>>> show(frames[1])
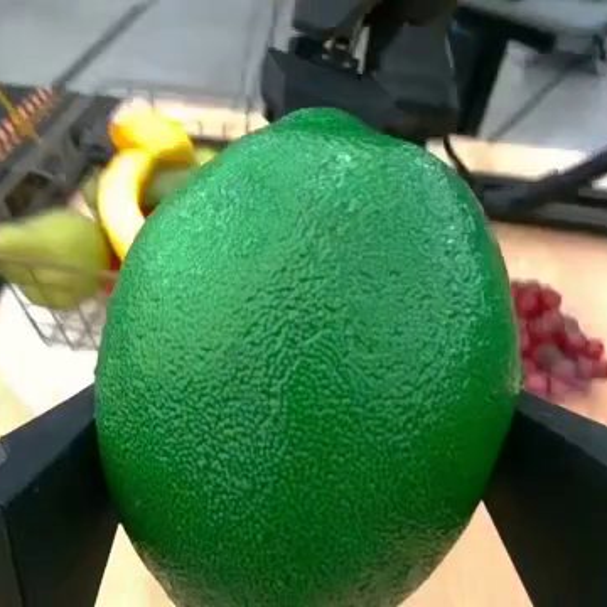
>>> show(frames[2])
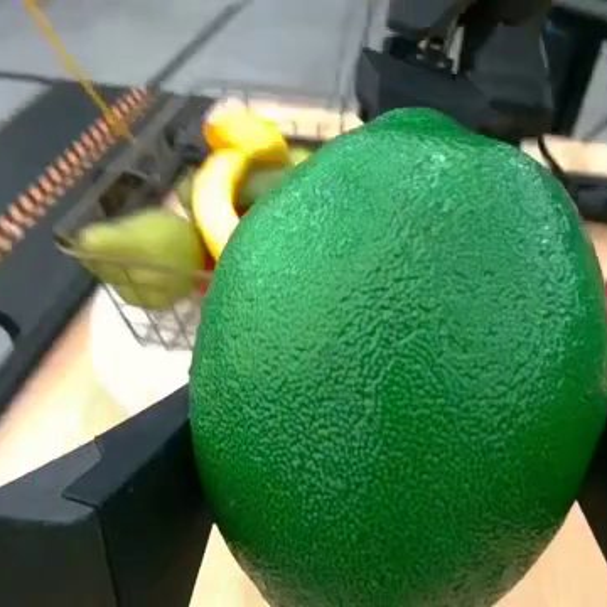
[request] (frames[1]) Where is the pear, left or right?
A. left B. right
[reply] A. left
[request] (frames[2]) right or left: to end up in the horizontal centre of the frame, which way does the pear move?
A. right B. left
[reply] A. right
